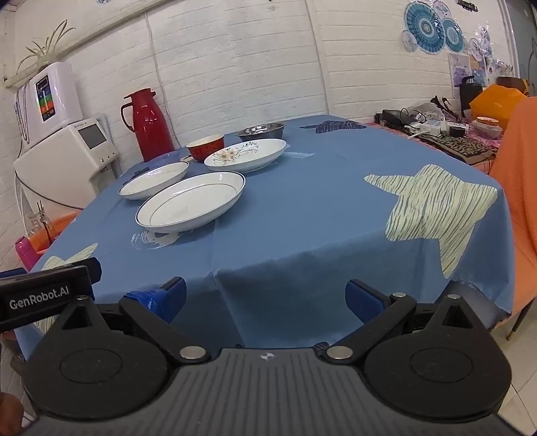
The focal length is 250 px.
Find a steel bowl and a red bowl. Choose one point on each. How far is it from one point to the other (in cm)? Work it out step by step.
Steel bowl: at (273, 130), depth ≈ 62.4 cm
Red bowl: at (204, 147), depth ≈ 61.4 cm
Difference in the image plane ≈ 18.3 cm
Depth difference = 62.4 − 61.4 = 1.0 cm
Straight-line distance = √(difference in the image plane² + depth difference²) = √(18.3² + 1.0²) = 18.3 cm
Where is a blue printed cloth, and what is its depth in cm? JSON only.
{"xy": [373, 206], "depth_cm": 29.5}
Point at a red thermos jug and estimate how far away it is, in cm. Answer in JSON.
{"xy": [151, 130], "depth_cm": 86.4}
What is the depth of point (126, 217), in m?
0.436
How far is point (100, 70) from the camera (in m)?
0.781
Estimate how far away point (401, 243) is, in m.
0.256
